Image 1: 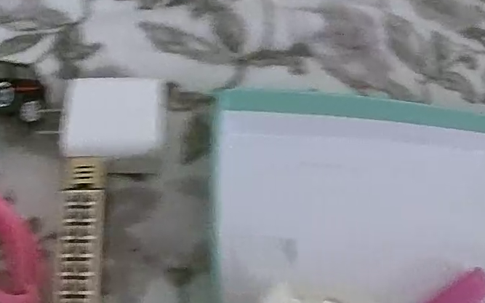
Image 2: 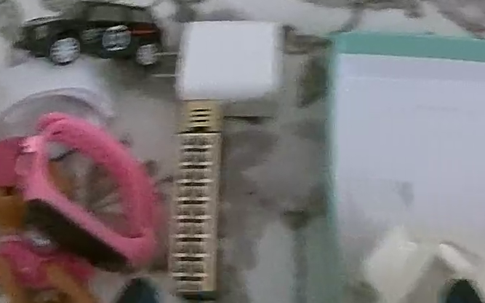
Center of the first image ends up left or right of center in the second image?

right

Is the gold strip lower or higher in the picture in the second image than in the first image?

higher

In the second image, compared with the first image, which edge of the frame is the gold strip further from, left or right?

left

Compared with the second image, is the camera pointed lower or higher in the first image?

higher

